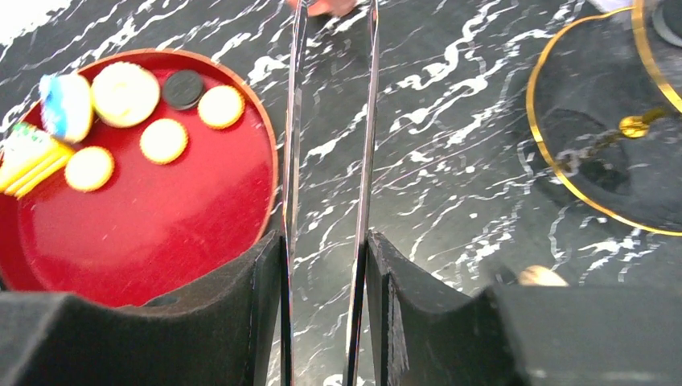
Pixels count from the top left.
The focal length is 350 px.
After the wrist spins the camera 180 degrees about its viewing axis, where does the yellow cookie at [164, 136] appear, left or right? right
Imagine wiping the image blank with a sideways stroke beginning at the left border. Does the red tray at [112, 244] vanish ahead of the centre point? yes
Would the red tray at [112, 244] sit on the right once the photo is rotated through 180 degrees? yes
